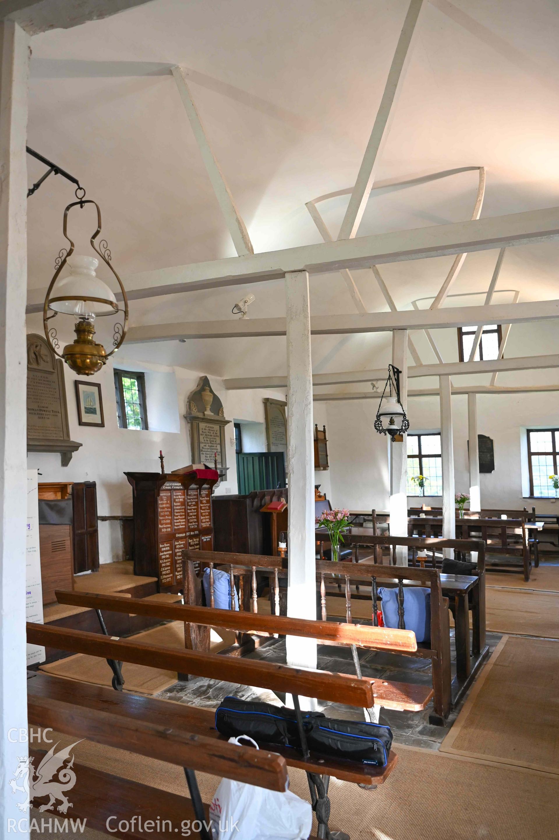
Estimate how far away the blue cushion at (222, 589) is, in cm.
455.9
